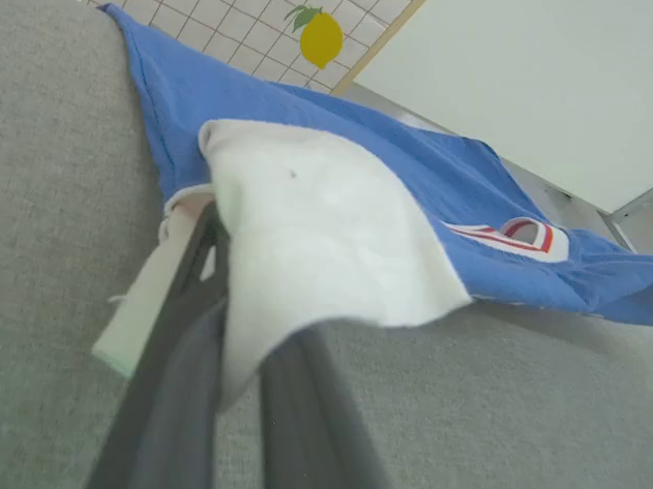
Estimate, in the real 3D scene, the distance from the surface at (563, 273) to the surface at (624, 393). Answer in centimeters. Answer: 10 cm.
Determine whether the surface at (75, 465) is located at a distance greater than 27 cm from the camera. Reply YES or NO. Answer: NO.
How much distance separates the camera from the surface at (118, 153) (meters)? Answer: 0.19 m.
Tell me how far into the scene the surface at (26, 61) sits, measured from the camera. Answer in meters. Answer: 0.18 m.
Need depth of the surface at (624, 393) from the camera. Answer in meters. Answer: 0.36 m.
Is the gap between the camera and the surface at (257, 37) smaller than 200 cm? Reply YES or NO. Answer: YES.
